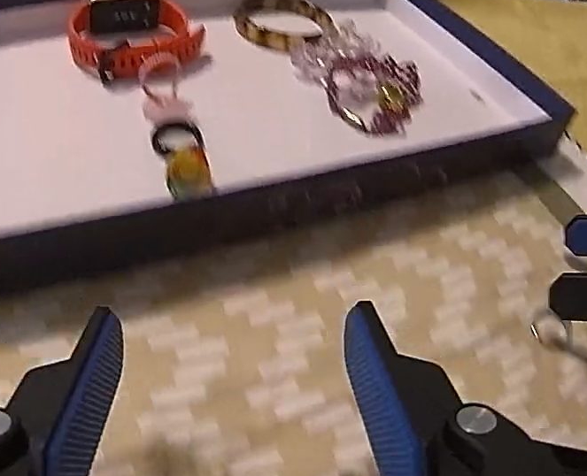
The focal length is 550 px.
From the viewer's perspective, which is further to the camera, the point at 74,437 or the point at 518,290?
the point at 518,290

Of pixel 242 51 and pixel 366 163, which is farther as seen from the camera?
pixel 242 51

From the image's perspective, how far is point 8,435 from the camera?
70 mm

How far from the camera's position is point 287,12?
13.26 inches

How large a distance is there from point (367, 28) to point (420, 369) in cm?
29.9

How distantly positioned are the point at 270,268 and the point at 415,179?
2.94 inches

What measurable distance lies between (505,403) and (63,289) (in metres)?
0.157

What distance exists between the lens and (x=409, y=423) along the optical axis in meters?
0.083

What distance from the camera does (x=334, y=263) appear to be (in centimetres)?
20.5

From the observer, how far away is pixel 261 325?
0.181m

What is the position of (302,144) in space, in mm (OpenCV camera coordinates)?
(4, -43, 248)

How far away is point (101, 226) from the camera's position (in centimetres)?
16.1

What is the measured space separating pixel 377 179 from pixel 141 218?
0.094 metres

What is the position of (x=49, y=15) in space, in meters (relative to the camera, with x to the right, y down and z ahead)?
(-0.137, -0.125, 0.268)

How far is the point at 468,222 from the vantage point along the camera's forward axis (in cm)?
23.5

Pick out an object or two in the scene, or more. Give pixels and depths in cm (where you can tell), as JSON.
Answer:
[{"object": "orange watch", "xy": [131, 33]}, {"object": "tortoiseshell bangle", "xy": [281, 17]}, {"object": "dark blue tray", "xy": [228, 227], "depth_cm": 19.0}, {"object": "silver ring", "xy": [550, 329]}]

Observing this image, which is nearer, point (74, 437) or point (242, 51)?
point (74, 437)

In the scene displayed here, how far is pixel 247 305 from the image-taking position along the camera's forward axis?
18.6cm
